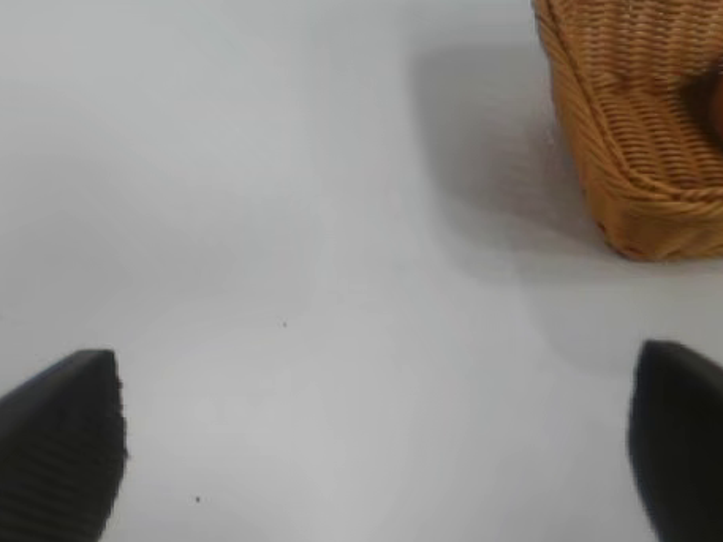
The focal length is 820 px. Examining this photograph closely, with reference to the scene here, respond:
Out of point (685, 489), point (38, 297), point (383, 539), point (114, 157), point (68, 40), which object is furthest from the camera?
point (68, 40)

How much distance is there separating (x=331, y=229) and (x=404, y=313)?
0.07 m

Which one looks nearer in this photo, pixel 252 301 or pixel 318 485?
pixel 318 485

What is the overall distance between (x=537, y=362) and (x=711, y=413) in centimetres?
32.4

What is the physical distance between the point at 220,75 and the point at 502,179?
7.87 inches

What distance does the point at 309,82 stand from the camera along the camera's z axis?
0.54 m

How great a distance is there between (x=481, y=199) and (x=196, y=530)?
24.2 centimetres

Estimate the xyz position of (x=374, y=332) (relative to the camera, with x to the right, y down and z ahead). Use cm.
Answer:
(0.7, 3.2, 42.5)

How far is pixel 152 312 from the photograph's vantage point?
429 mm

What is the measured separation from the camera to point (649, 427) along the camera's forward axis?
4.61 inches

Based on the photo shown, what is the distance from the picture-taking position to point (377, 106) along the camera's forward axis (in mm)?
529

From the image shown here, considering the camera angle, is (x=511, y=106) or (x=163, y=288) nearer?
(x=163, y=288)

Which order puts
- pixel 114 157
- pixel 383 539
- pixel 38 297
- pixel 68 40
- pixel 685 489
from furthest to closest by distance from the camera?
pixel 68 40, pixel 114 157, pixel 38 297, pixel 383 539, pixel 685 489

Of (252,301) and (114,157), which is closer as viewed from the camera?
(252,301)

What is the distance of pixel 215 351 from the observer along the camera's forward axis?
1.364 feet

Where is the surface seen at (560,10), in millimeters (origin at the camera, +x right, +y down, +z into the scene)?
(114, -149, 457)

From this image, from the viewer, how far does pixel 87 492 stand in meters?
0.11

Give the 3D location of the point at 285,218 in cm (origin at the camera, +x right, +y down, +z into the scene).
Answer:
(-4.4, -3.0, 47.0)

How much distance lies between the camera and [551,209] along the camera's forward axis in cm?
48.1

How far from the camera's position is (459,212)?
0.48m

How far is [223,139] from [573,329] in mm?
239

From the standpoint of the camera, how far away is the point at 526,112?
531 mm

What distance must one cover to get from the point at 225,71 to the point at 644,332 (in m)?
0.31
